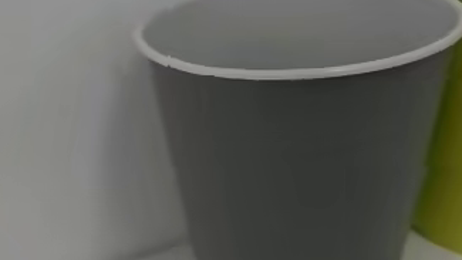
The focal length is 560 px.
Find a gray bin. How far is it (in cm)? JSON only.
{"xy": [302, 166], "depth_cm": 31.5}
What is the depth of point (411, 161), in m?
0.341
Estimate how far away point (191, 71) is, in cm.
30.6
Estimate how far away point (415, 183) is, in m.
0.367
